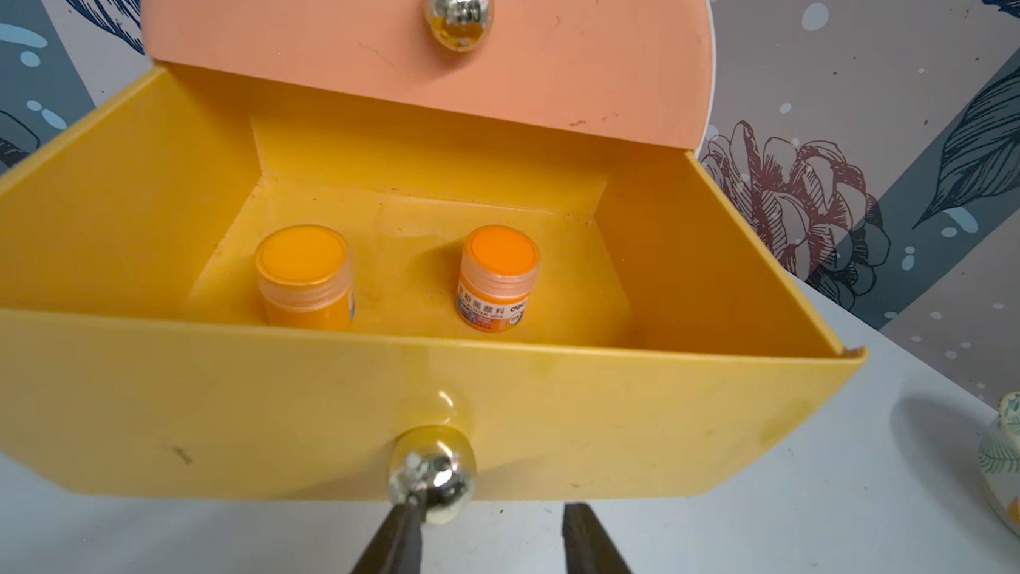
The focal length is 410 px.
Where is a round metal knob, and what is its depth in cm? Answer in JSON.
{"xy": [431, 464], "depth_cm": 9.6}
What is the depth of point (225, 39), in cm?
14.0
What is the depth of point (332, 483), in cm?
12.1
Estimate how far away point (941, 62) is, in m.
0.368
